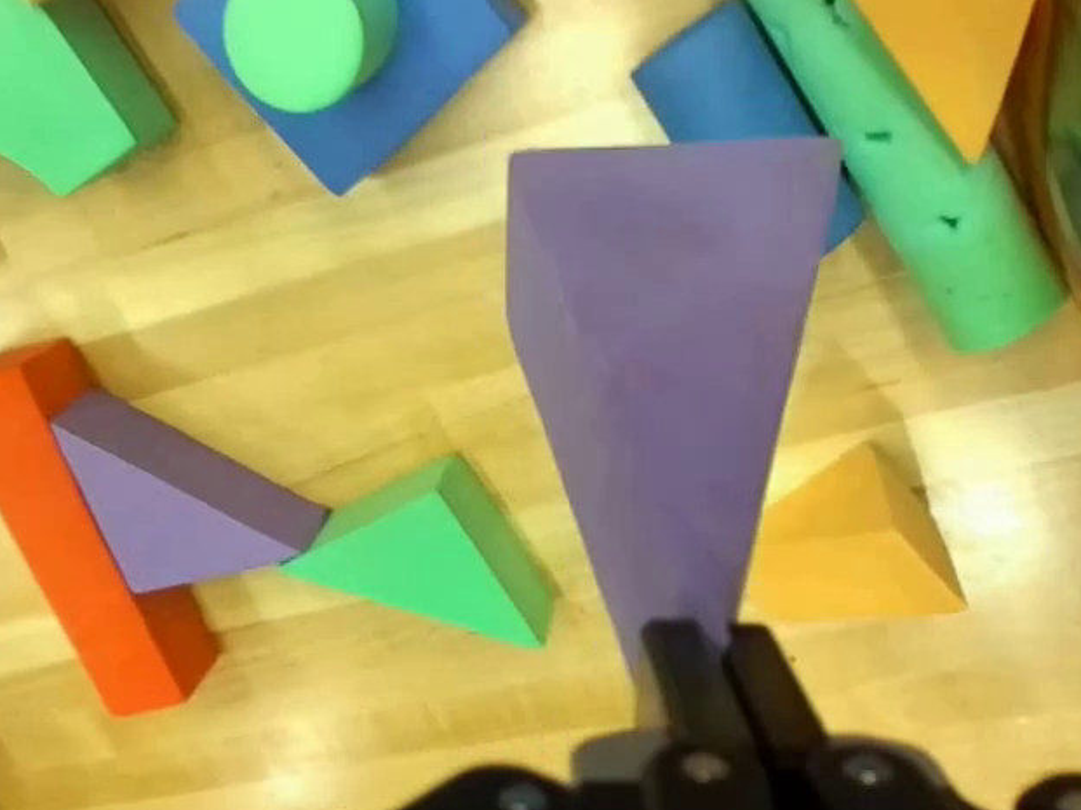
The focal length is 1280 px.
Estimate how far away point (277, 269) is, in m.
0.456
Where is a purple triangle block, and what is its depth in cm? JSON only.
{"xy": [195, 521], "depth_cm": 46.9}
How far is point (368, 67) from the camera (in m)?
0.354
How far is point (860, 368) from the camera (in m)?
0.436
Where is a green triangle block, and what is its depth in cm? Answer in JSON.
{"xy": [420, 551], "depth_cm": 45.7}
